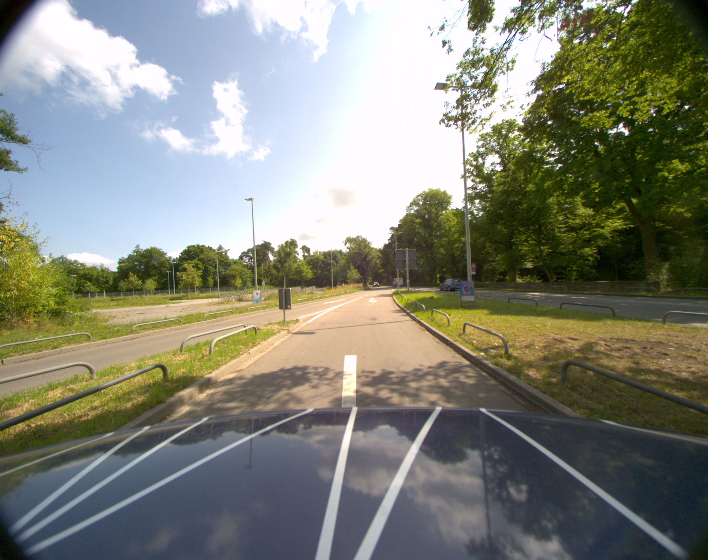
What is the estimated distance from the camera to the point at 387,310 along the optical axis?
14.1 meters

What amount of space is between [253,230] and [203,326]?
415 inches

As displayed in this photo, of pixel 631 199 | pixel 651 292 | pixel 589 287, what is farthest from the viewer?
pixel 589 287

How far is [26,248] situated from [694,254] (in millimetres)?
34662

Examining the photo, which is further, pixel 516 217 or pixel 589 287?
pixel 516 217

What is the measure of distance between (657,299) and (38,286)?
29817 mm

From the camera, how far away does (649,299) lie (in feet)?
46.2

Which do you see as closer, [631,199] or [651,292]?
[651,292]

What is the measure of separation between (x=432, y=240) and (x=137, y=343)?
5192cm

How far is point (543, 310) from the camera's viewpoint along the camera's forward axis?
33.2 feet

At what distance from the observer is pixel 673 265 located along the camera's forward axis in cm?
1551

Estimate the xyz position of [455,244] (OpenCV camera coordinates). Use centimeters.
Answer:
(1828, -700, 4549)

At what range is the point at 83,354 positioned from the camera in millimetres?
7353

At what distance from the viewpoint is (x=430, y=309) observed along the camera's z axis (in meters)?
12.0

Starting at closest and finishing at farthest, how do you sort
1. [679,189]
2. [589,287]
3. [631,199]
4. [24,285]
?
[24,285]
[679,189]
[631,199]
[589,287]

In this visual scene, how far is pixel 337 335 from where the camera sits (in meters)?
7.85

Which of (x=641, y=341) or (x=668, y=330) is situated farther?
(x=668, y=330)

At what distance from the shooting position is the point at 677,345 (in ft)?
15.5

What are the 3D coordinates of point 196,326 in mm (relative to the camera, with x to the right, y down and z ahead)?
(-6994, 1917, 10937)

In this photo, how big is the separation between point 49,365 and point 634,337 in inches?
546

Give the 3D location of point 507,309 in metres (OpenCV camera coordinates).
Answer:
(6.66, 1.16, 10.85)

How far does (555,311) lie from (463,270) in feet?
116

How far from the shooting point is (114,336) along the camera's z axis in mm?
9105
